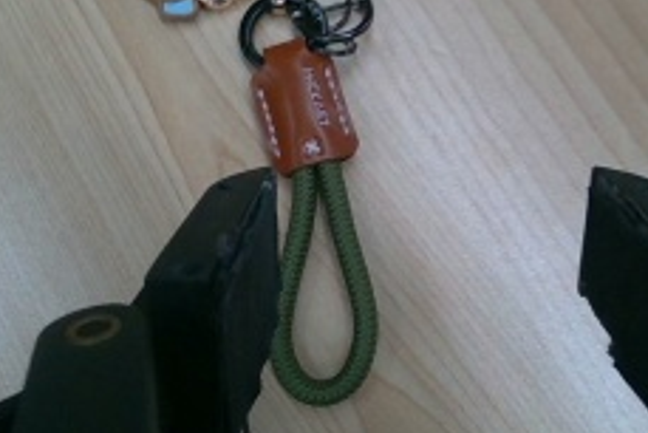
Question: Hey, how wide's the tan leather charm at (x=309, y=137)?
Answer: For the tan leather charm at (x=309, y=137), the width is 2.5 centimetres.

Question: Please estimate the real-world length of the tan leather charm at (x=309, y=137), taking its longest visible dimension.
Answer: In real life, the tan leather charm at (x=309, y=137) is about 3.8 centimetres long.

